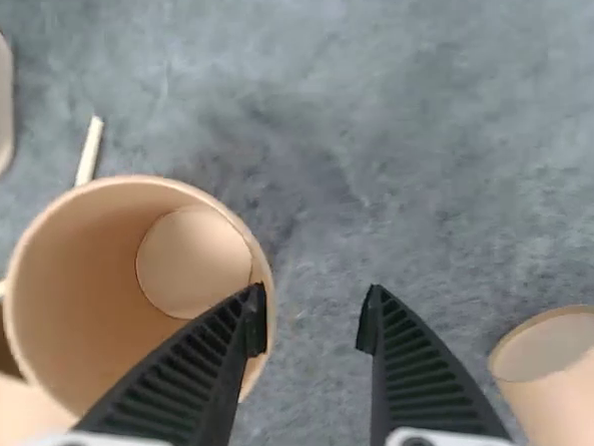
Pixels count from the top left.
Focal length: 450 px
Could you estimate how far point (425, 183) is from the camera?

~21.0 cm.

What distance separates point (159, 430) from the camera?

~8.0 cm.

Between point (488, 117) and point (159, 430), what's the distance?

~18.9 cm.

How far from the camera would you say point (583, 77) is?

~20.8 cm.

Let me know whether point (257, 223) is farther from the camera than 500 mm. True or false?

False.

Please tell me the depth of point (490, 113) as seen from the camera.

~20.8 cm.

